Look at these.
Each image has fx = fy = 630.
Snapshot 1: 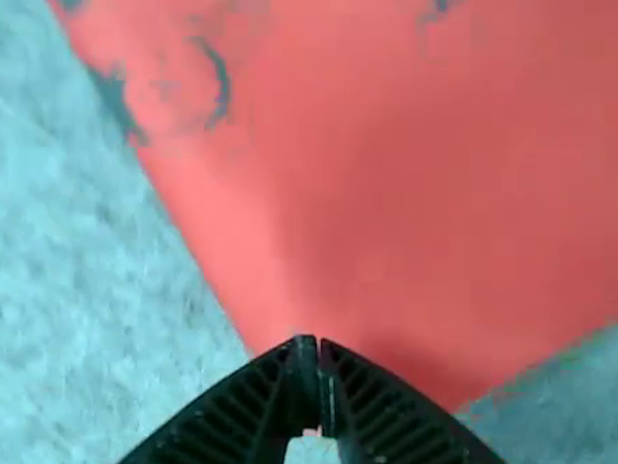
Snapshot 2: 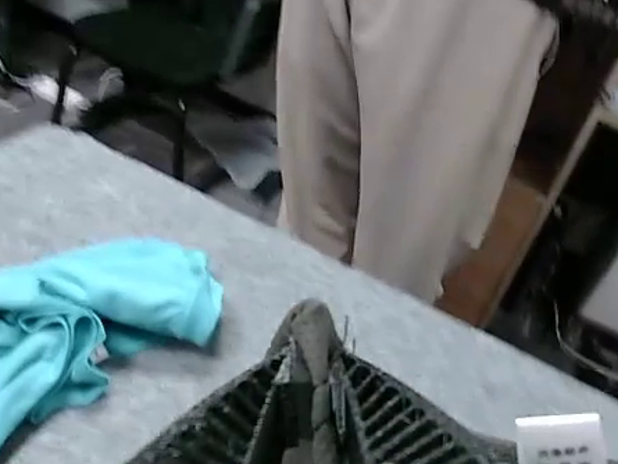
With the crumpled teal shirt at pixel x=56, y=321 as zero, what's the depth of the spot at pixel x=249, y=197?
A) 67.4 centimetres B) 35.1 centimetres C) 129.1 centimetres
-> C
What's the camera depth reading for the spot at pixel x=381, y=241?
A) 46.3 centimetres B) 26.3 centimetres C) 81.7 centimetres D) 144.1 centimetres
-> C
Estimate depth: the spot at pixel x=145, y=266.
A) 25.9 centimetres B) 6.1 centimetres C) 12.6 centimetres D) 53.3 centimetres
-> D
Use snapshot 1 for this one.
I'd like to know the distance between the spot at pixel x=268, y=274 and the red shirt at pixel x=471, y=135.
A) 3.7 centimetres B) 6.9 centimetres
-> B
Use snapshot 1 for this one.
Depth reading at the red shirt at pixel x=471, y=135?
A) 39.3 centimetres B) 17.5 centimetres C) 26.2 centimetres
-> B
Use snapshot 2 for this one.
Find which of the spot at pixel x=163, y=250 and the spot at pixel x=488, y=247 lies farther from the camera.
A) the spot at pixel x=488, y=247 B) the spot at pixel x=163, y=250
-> A
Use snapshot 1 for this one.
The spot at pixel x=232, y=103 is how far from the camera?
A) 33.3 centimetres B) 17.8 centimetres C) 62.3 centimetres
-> B
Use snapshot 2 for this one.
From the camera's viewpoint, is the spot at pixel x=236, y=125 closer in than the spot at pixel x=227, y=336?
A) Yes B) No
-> B
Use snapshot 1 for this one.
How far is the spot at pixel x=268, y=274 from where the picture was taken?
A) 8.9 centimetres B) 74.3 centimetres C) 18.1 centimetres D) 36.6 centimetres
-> C
